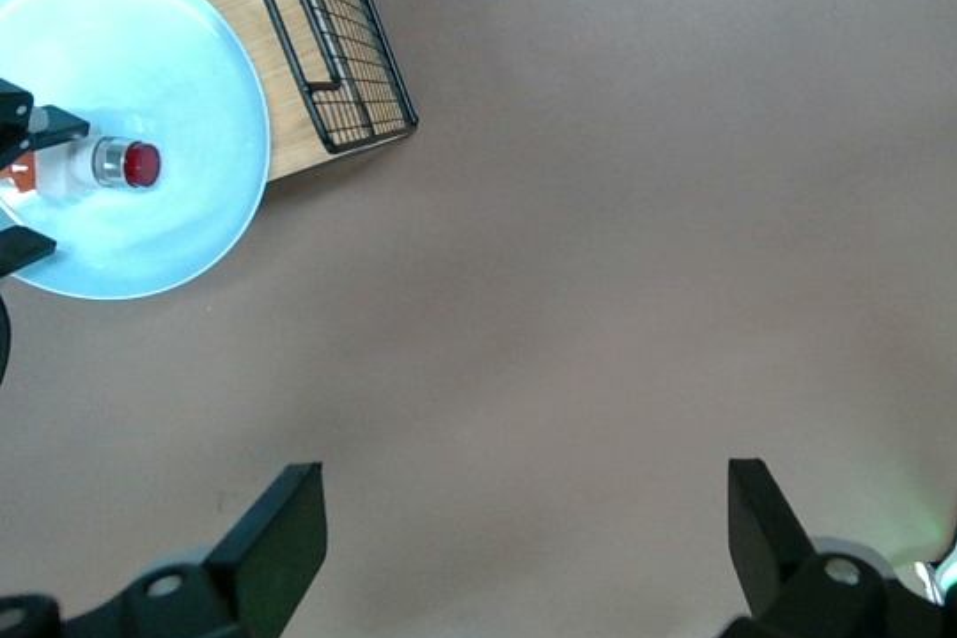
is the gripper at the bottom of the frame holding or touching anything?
No, its fingers are open with nothing between them.
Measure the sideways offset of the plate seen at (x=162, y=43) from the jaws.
left: 20.1 centimeters
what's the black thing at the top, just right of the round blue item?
It's a black wire basket or rack with a light wood base.
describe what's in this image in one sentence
A wrist camera view of a mostly bare grayish-brown surface, with open black gripper fingers at the bottom and, at the upper left, a light blue plate, a small clear container with a red cap between another set of black fingers, and a black wire rack with a wooden base.
